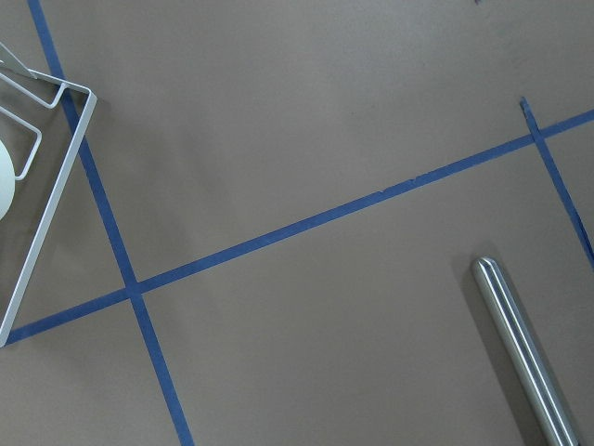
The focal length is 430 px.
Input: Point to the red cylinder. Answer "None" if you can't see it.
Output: None
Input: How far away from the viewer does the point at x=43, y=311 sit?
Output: ~357mm
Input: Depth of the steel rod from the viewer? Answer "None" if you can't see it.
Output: ~376mm
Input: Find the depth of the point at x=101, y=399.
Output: ~352mm
